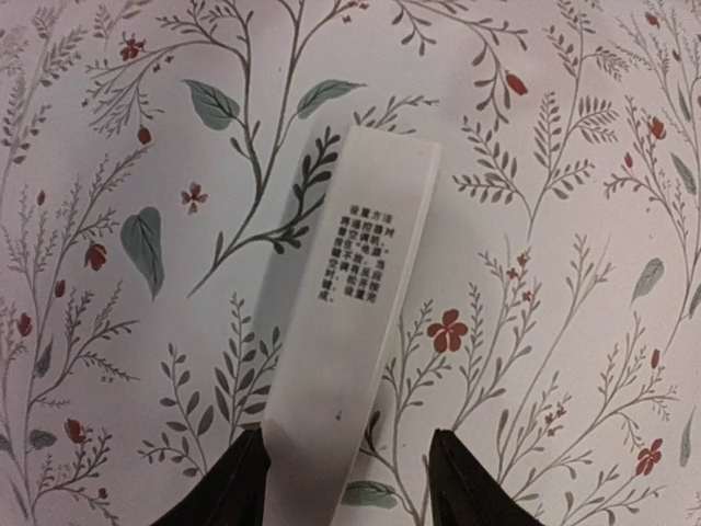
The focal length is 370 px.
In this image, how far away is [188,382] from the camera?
0.12 metres

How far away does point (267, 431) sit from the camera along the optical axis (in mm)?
95

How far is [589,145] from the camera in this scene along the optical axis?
0.13 m

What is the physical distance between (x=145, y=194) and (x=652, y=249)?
8.26 inches

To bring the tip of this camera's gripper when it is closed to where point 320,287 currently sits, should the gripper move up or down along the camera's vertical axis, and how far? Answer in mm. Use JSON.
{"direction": "up", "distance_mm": 45}

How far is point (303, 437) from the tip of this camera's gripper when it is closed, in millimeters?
13

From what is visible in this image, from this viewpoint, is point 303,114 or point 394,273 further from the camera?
point 303,114

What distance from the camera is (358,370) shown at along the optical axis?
9.5 cm

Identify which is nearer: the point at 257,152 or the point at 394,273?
the point at 394,273

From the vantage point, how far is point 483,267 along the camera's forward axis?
0.12 m

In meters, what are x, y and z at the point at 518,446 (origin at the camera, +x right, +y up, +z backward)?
(0.064, -0.071, -0.118)

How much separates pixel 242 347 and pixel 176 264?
39mm

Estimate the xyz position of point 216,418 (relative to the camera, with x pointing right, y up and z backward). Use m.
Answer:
(-0.047, -0.058, -0.121)

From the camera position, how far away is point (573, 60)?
0.13 m

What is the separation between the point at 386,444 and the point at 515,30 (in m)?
0.18

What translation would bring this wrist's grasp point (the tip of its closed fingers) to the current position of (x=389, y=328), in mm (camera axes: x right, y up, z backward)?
(11, 34, -3)

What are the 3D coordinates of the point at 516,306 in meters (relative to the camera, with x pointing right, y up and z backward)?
(0.060, -0.017, -0.123)

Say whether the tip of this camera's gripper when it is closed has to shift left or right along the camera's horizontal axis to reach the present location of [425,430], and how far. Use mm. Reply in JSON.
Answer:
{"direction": "right", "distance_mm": 27}

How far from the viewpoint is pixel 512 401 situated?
119 millimetres

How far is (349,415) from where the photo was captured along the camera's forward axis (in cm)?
9.4

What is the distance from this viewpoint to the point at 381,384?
12.1 cm

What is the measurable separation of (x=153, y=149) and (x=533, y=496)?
0.20 metres

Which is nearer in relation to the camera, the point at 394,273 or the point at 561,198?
the point at 394,273

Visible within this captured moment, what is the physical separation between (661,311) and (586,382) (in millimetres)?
50

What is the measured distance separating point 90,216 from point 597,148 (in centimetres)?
21.2
